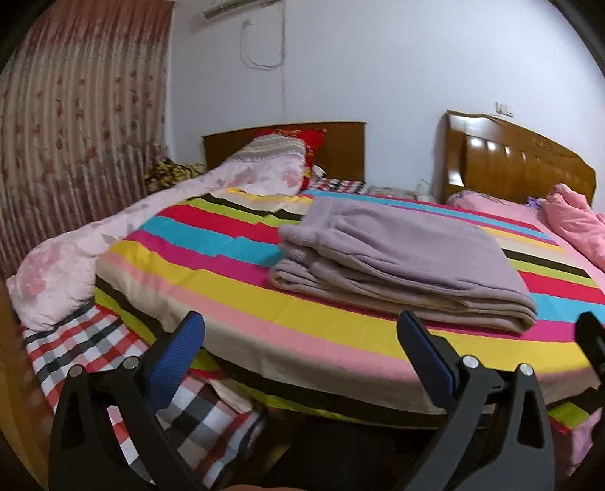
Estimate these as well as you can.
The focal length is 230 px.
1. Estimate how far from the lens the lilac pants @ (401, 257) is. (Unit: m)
0.25 m, roughly.
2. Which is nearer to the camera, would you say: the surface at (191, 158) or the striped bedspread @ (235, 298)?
The striped bedspread @ (235, 298) is nearer.
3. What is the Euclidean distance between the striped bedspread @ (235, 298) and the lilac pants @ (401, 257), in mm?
The distance is about 200 mm.
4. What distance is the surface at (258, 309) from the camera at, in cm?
Roughly 25 cm.
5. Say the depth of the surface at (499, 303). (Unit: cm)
Close to 18 cm.
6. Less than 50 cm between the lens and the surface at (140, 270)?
yep
